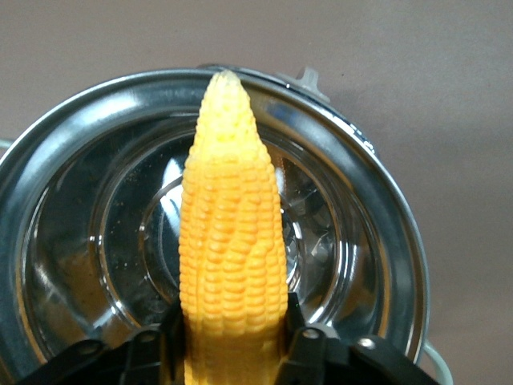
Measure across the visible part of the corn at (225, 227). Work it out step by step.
Actual size: about 4.3 cm
Opposite edges: (180, 228), (282, 227)
Apparent size = sqrt((282 - 180)^2 + (228 - 227)^2) = 102 px
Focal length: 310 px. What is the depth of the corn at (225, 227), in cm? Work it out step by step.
Depth = focal length * actual size / apparent size = 310 * 4.3 / 102 = 13.1 cm
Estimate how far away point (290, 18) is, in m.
0.248
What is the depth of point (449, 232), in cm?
26.7
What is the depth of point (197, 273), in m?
0.129
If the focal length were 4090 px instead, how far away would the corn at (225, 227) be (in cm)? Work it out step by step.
Depth = focal length * actual size / apparent size = 4090 * 4.3 / 102 = 172.4 cm
